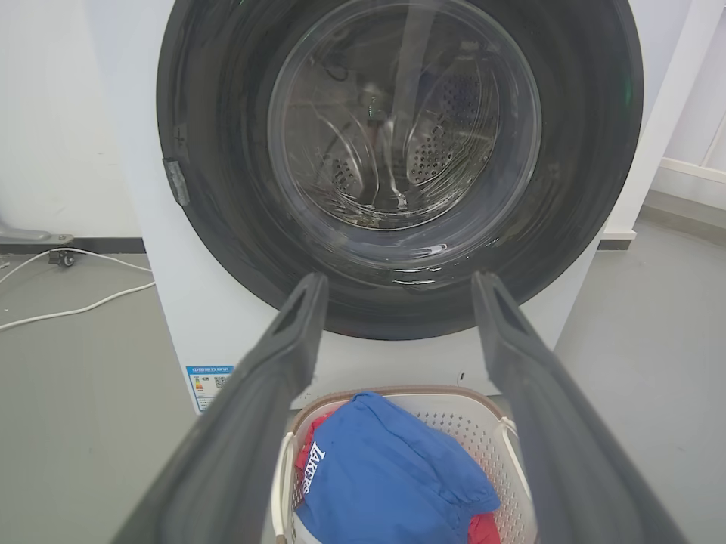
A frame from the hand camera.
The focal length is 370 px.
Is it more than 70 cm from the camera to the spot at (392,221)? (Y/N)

N

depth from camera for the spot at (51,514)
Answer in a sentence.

The distance from the camera to the spot at (51,514) is 55.8 cm.

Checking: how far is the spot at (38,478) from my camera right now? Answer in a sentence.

Relative to the camera, the spot at (38,478) sits at a depth of 60.0 cm.

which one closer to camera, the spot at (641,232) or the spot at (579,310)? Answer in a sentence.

Comparing how far the spot at (641,232) and the spot at (579,310) are from the camera, the nearer is the spot at (579,310).

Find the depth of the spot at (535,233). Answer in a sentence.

The distance between the lens and the spot at (535,233) is 43.6 cm.

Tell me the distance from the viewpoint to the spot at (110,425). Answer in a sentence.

The distance from the camera to the spot at (110,425) is 68.1 cm.

